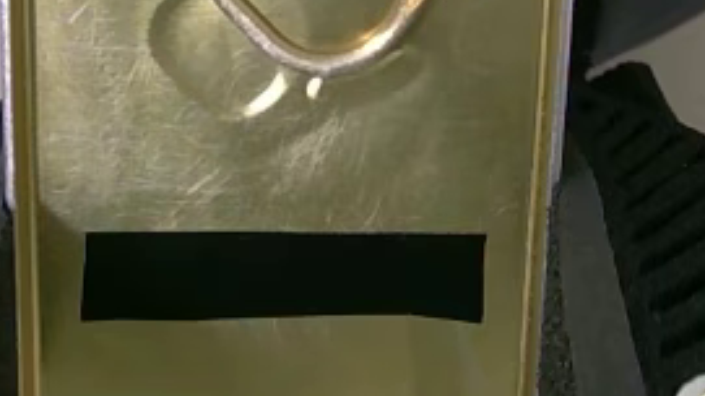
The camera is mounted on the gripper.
Along its longest axis, the black strip at (175, 277) measures 1.5 in.
